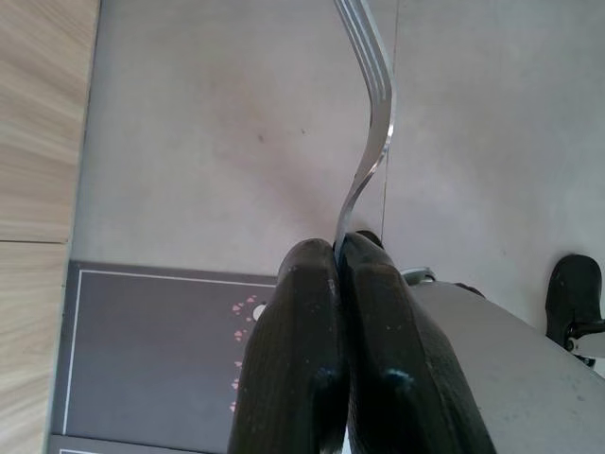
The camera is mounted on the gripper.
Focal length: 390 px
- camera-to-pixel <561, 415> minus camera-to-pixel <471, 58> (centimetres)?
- Roughly -54.8 centimetres.
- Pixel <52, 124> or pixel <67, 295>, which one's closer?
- Pixel <52, 124>.
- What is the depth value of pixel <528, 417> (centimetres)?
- Roughly 9.8 centimetres.
